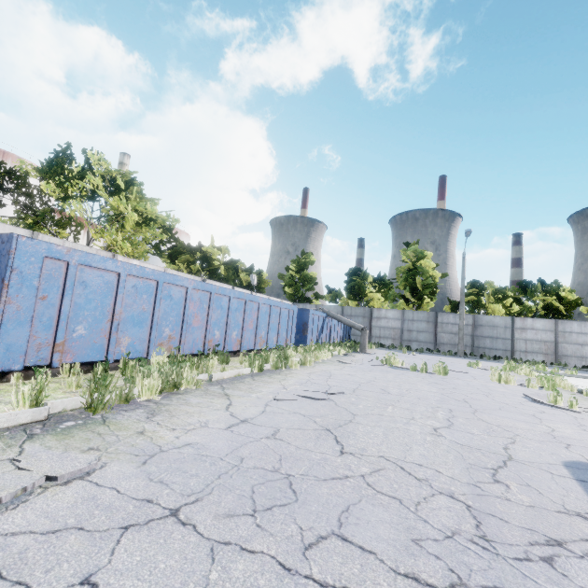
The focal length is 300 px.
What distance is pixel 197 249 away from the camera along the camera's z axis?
925 inches

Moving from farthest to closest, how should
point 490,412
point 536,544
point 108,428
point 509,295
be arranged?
point 509,295 > point 490,412 > point 108,428 > point 536,544

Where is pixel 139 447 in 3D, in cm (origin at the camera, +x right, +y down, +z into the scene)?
(-151, 150, 292)

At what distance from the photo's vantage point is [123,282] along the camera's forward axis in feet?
20.6

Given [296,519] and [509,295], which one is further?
[509,295]

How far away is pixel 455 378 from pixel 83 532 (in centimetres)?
1129

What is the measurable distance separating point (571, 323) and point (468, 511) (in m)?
29.5

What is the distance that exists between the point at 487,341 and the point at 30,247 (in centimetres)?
2972

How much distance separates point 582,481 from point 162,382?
5502mm

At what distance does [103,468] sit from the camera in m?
2.49

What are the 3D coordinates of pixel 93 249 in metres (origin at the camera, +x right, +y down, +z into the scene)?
(-8.36, -1.84, 12.50)

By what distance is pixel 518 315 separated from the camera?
2925 cm

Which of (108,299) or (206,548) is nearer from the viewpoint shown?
(206,548)

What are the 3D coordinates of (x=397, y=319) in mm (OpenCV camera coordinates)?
(9851, 2472, 28482)

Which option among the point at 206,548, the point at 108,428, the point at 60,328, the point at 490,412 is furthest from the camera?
the point at 490,412

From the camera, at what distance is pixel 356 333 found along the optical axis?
29.7 metres

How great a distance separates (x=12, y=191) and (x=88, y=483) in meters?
18.3

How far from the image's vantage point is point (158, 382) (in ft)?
15.7

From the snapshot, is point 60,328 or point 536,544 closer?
point 536,544

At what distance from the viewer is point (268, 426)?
152 inches

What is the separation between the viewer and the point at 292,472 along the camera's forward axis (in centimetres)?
271

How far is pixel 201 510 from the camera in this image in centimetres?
206

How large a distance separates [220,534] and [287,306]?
12.3 m
